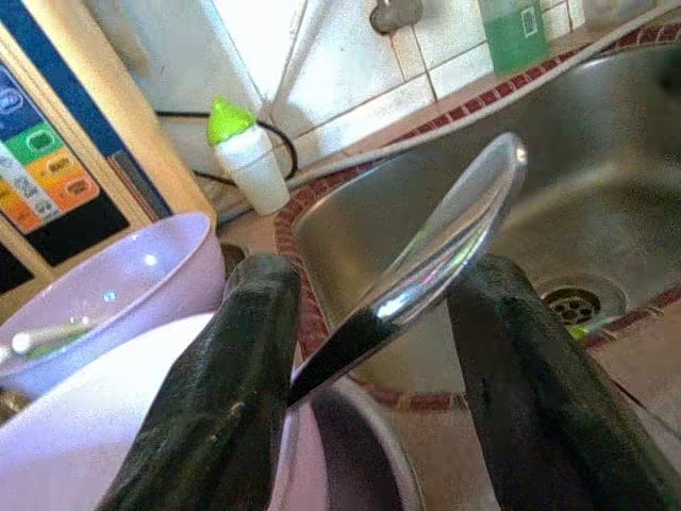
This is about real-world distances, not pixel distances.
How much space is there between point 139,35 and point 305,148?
20.3 centimetres

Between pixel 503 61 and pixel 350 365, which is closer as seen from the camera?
pixel 350 365

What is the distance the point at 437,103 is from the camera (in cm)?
51.1

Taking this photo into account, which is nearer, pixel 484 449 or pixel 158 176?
pixel 484 449

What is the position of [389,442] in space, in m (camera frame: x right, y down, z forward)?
(0.013, 0.051, 0.116)

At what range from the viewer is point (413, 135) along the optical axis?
0.45 metres

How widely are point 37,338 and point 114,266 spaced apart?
0.07m

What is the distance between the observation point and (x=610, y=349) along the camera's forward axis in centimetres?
14.9

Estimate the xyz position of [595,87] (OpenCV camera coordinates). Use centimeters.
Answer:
(26.6, -17.5, 44.5)

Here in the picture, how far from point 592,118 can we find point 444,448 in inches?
17.70

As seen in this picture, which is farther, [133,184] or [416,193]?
[416,193]

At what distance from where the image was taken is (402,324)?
7.3cm

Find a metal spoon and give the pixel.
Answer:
(447, 246)

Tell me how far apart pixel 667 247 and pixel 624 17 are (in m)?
0.26

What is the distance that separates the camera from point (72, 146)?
30.8 centimetres

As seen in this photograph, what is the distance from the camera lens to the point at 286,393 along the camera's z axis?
0.08 meters

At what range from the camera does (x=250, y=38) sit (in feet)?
1.50

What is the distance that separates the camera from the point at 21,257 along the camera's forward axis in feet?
1.07
